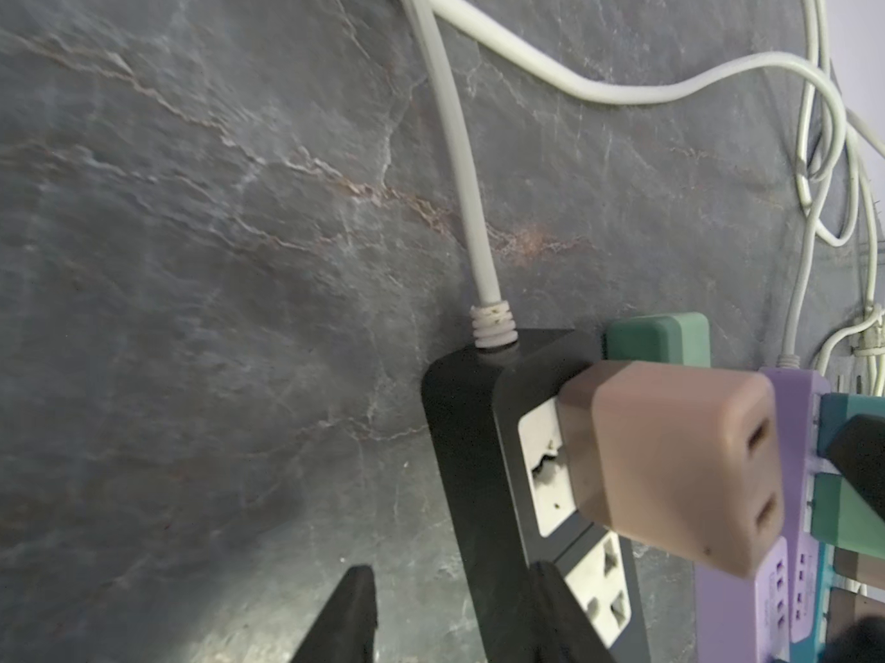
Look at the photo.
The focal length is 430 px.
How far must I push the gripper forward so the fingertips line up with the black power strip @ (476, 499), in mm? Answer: 32
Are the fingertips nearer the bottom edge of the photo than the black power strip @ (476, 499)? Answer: yes
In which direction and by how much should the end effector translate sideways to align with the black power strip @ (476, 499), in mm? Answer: right: 11
